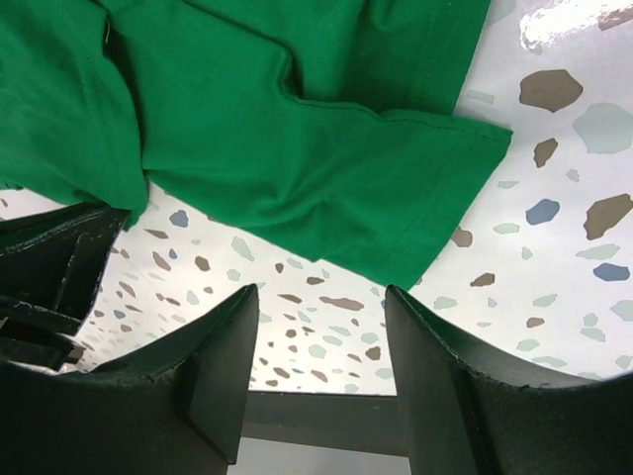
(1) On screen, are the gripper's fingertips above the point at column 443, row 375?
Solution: Yes.
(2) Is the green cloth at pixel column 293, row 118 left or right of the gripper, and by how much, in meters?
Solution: That's 0.011 m left.
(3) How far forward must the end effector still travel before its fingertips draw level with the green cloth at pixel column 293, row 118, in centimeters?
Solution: 5.6 cm.
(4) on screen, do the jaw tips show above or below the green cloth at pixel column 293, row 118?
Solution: In the frame, the jaw tips are below the green cloth at pixel column 293, row 118.
